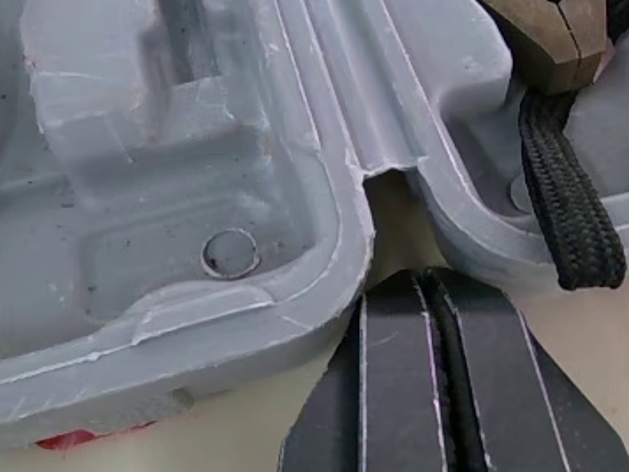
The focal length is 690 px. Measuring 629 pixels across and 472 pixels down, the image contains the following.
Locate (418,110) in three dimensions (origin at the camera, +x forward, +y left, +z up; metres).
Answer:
(0.098, -0.015, 0.018)

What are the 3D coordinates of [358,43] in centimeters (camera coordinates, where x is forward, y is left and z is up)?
(10.7, -0.7, 3.0)

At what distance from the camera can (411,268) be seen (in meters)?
0.104

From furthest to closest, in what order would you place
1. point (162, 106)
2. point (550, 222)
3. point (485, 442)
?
point (162, 106), point (550, 222), point (485, 442)

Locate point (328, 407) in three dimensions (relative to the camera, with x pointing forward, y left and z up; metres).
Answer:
(0.071, -0.001, -0.018)

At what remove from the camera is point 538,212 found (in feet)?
0.289

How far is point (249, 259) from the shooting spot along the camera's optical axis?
103 mm

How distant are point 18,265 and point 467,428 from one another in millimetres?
71

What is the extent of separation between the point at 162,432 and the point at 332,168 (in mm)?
44

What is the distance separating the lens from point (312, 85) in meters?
0.101

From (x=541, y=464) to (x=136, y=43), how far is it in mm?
86

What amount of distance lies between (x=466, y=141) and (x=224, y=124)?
0.122 ft

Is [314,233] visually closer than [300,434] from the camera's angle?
No

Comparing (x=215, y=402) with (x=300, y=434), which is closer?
(x=300, y=434)

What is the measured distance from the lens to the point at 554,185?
88 millimetres

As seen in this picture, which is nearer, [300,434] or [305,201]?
[300,434]

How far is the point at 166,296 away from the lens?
8.3 cm

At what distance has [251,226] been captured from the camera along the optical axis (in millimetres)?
104

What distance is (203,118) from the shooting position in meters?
0.108

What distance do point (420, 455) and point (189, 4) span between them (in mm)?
89

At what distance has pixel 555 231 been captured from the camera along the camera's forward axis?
0.083 meters

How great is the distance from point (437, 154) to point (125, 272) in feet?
0.157

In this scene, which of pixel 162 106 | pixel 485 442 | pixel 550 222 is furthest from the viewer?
pixel 162 106
